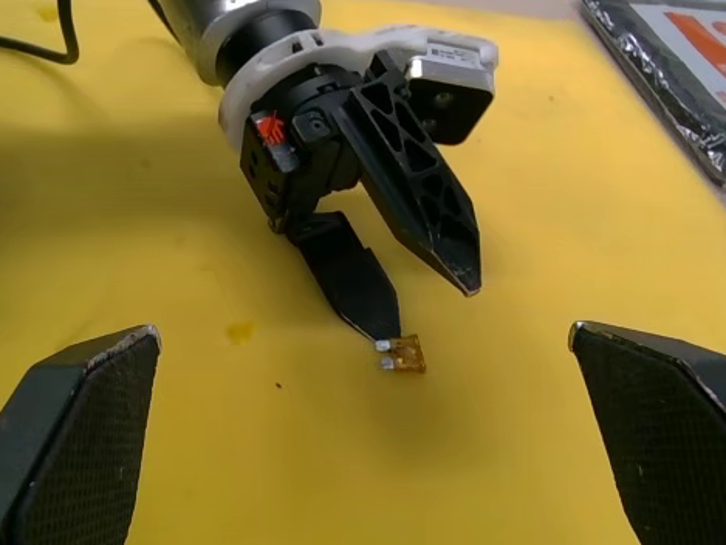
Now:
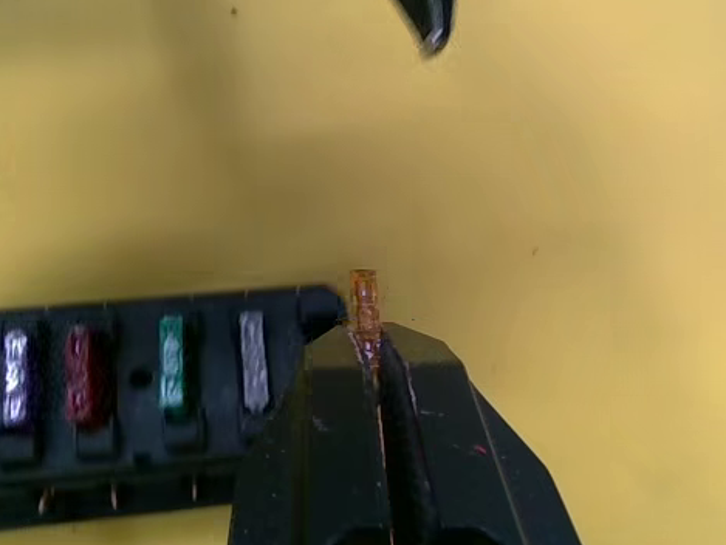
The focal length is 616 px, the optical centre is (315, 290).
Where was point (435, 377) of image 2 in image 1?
on the gripper
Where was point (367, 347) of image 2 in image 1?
on the gripper
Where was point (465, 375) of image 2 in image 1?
on the gripper
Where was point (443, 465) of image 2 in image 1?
on the gripper
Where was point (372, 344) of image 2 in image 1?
on the gripper
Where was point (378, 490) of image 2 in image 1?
on the gripper
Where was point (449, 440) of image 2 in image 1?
on the gripper
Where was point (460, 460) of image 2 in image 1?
on the gripper
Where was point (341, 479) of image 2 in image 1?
on the gripper
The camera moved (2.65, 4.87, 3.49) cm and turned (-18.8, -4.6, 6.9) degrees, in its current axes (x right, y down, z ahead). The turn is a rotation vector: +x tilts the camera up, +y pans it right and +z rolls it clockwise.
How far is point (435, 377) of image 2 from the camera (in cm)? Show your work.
In image 1: it moves with the camera, so can't triangulate
Depth ≈ 7.6 cm
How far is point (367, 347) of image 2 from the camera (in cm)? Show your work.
In image 1: it moves with the camera, so can't triangulate
Depth ≈ 8.5 cm
